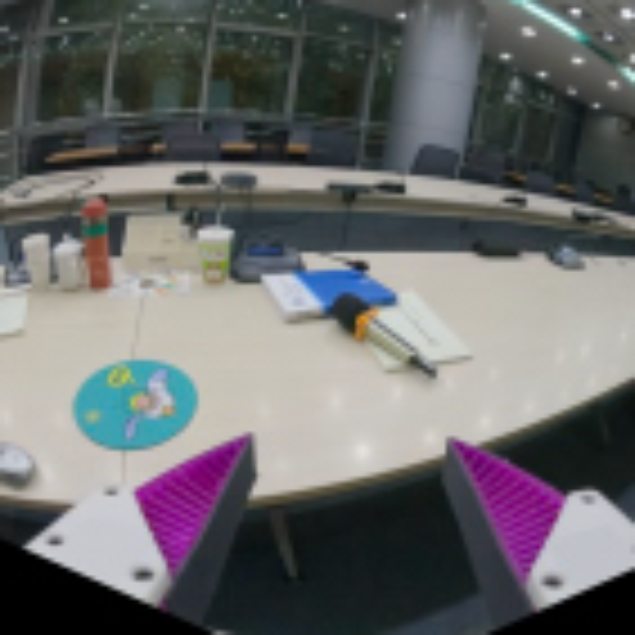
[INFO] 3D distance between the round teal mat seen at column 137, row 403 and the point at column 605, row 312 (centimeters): 141.0
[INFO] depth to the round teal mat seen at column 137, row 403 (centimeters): 58.9
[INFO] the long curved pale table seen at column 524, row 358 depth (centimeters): 82.7
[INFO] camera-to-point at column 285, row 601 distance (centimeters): 97.0
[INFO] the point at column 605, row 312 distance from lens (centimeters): 111.3
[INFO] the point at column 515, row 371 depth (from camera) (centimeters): 77.3
